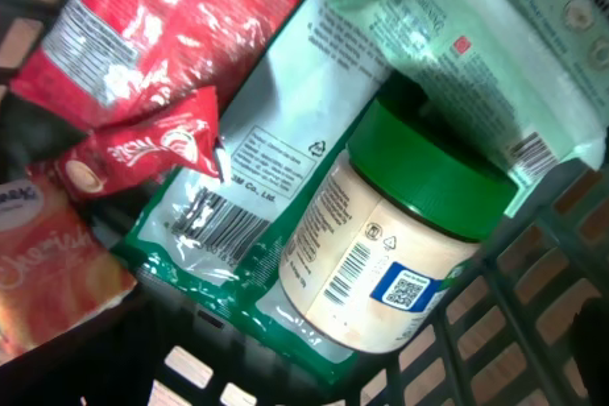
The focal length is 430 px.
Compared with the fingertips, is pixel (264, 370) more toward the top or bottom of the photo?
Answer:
bottom
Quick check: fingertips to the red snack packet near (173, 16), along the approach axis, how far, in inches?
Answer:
4.1 in
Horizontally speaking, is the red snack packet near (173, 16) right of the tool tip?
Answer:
no
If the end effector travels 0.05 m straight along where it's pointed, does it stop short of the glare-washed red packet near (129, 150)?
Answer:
yes
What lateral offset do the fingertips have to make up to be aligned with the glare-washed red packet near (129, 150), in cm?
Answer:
9.2 cm to the left
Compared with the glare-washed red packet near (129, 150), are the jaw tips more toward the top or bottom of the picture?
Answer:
bottom
